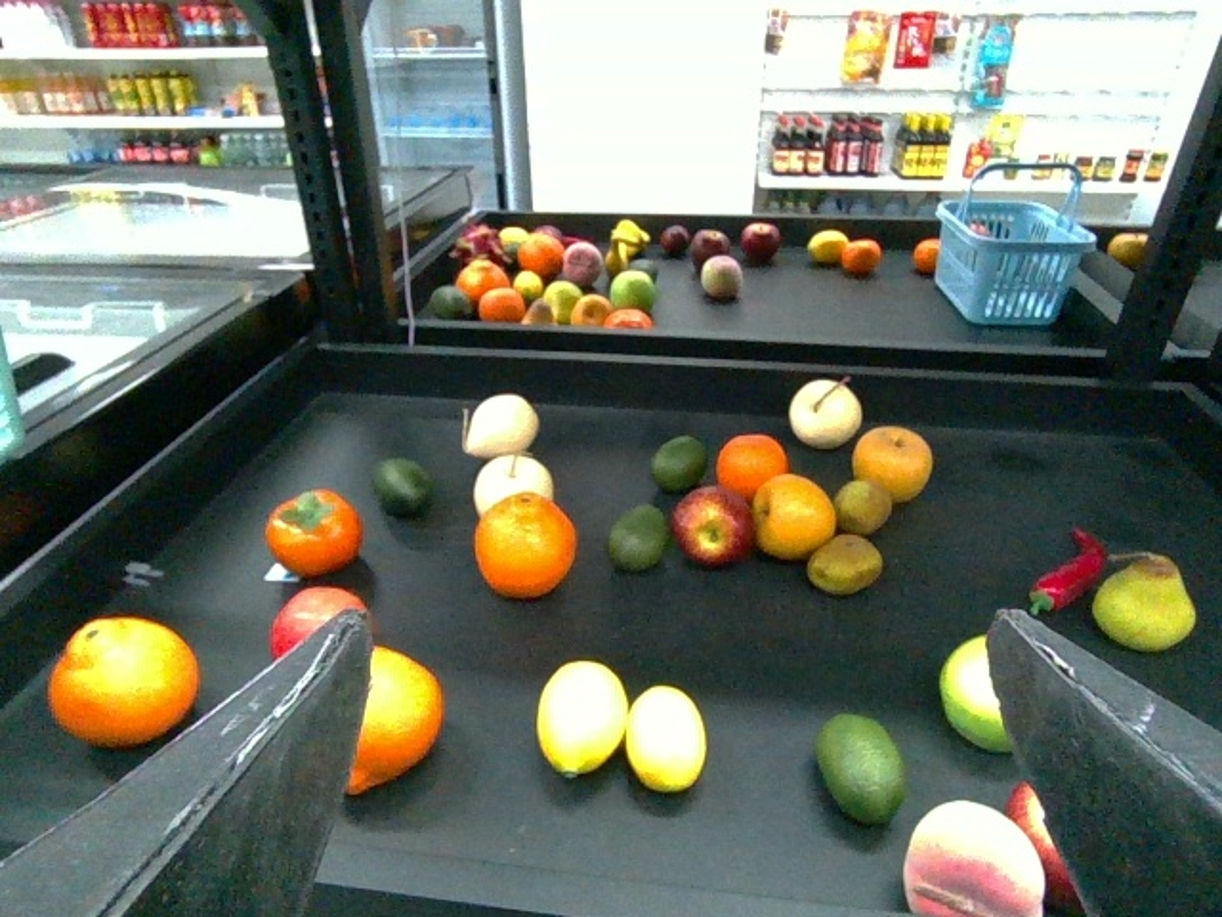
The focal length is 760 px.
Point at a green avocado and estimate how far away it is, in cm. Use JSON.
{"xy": [862, 767], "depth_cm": 51.4}
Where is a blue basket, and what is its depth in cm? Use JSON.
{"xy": [1012, 256], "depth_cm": 128.2}
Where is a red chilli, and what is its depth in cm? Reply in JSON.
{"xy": [1066, 575], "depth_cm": 69.9}
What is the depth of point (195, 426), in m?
0.871
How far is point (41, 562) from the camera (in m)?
0.651
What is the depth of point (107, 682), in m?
0.538
